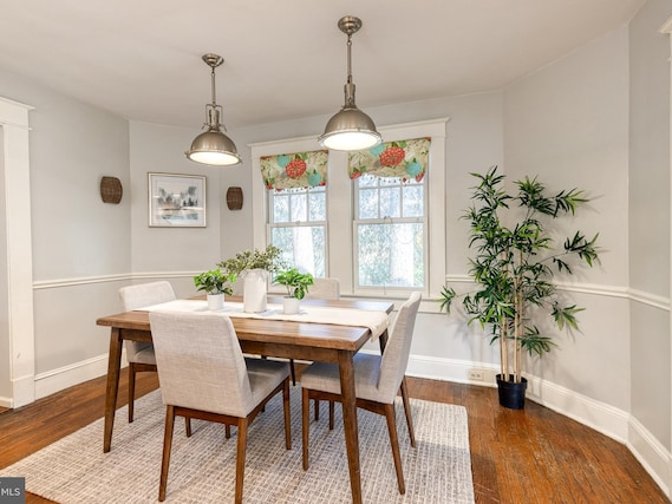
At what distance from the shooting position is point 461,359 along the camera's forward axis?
3134mm

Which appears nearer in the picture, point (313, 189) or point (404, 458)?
point (404, 458)

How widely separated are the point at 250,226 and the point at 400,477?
2.79 meters

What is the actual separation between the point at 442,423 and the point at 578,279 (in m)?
1.33

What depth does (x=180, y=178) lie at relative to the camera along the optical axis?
3.72 m

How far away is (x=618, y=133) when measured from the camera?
221cm

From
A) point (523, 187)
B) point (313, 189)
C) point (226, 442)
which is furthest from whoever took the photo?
point (313, 189)

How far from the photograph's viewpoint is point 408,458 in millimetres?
1984

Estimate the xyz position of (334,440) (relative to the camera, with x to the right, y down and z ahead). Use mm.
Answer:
(-11, 1148, 2160)

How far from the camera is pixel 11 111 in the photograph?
2.51 metres

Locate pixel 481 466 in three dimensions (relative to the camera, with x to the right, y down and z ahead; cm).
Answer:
(77, 115, 193)

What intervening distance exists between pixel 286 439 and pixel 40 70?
3081 mm

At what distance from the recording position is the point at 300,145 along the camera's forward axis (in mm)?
3552

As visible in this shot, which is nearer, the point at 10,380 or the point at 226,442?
the point at 226,442

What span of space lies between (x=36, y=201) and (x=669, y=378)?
13.9 ft

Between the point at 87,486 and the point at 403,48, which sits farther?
the point at 403,48

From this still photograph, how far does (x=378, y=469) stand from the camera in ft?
6.19

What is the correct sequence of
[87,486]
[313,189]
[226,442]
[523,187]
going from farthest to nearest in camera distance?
1. [313,189]
2. [523,187]
3. [226,442]
4. [87,486]

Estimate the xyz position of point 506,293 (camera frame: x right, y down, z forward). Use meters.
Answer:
(1.19, 0.29, 2.54)

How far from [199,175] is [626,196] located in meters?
3.64

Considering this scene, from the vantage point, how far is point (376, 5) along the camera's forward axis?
75.1 inches

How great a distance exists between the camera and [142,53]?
2.31m

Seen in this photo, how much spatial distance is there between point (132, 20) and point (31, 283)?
2.09 metres
